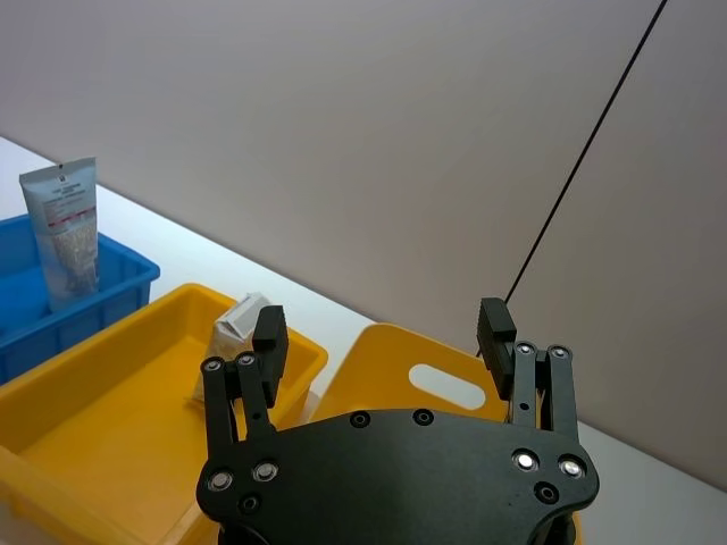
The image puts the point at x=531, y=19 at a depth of 43.1 cm.
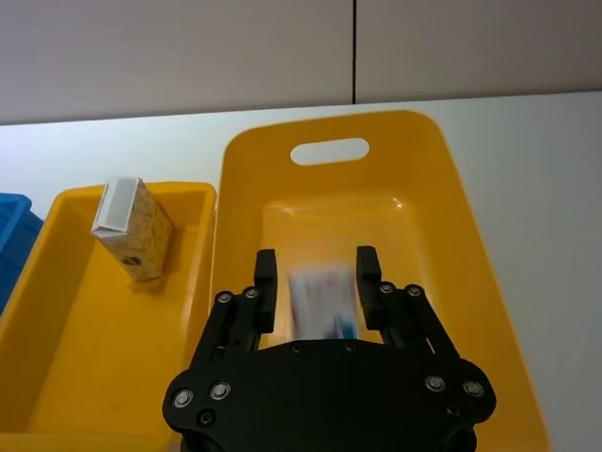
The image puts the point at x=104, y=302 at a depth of 40.1 cm.
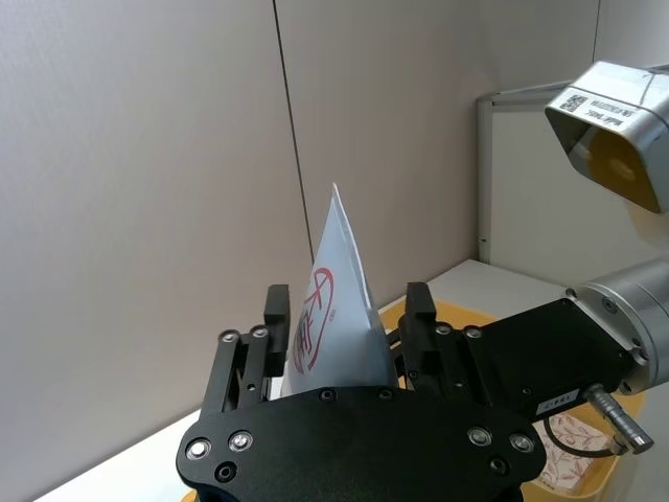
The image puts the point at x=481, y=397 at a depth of 13.7 cm.
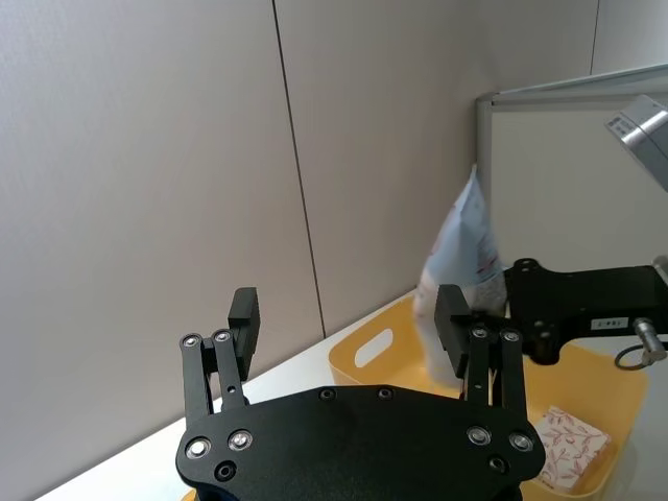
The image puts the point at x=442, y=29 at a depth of 69.9 cm.
